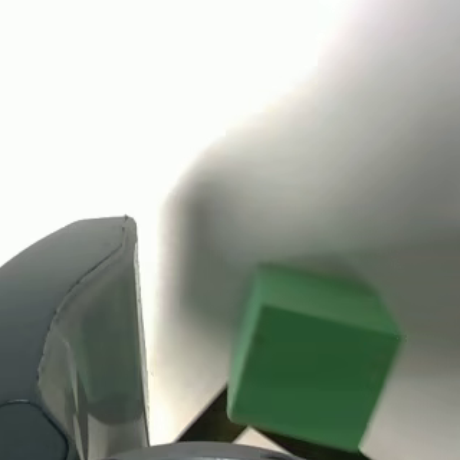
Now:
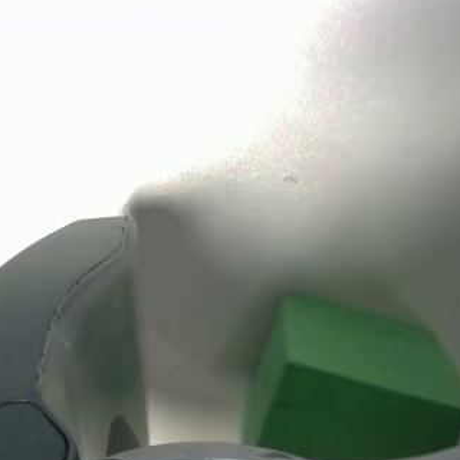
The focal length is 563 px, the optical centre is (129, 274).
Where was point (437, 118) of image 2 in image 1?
[300, 135]
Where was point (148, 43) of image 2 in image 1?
[88, 88]
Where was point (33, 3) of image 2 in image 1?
[0, 61]
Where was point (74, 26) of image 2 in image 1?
[31, 77]
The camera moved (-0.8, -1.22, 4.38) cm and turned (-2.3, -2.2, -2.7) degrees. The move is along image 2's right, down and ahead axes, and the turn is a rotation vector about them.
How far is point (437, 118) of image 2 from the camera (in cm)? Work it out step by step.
Same point in image 1: (300, 135)
Lens distortion: small
Without the rotation = (300, 135) rotated by (2.3, 2.2, 2.7) degrees = (333, 118)
Disparity in x = 333 − 437 = -104 px
Pixels from centre = 333 − 129 = 204 px
Depth = (focal length × move right − pixels from centre × move ahead) / disparity = (563 × (-0.8) − 204 × 4.38) / (-104) = (-450.4 − 893.52) / (-104) = -1343.92 / (-104) = 12.9 cm
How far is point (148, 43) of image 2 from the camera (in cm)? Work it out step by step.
Same point in image 1: (88, 88)
Lens distortion: small
Without the rotation = (88, 88) rotated by (2.3, 2.2, 2.7) degrees = (119, 62)
Disparity in x = 119 − 148 = -29 px
Pixels from centre = 119 − 129 = -10 px
Depth = (focal length × move right − pixels from centre × move ahead) / disparity = (563 × (-0.8) − (-10) × 4.38) / (-29) = (-450.4 − (-43.8)) / (-29) = -406.6 / (-29) = 14.0 cm
